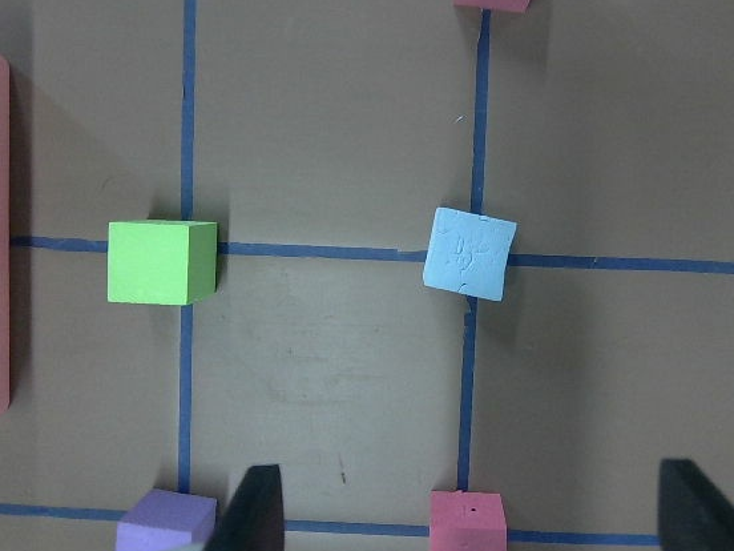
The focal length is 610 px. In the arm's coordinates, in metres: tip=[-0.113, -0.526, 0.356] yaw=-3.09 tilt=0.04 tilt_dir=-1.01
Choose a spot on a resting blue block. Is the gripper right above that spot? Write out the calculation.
Resting blue block: at (470, 244)
Spot straight below the gripper: (442, 293)
Error right in the image ≈ 0.019 m
Error up in the image ≈ 0.044 m
Image right, in the arm's axes = (cos(yaw), sin(yaw)) = (cos(-3.09), sin(-3.09)) = (-0.999, -0.052)
Image up, in the arm's axes = (-sin(yaw), cos(yaw)) = (0.052, -0.999)
Move = error right × image right + error up × image up = 0.019 × (-0.999, -0.052) + 0.044 × (0.052, -0.999) = (-0.017, -0.045) m
Goal = tip + move = (-0.113, -0.526) + (-0.017, -0.045) = (-0.130, -0.571) m
Length of the move = √((-0.017)² + (-0.045)²) = 0.048 m
Lined up (within 0.02 m)? 0.048 ≥ 0.02, so no
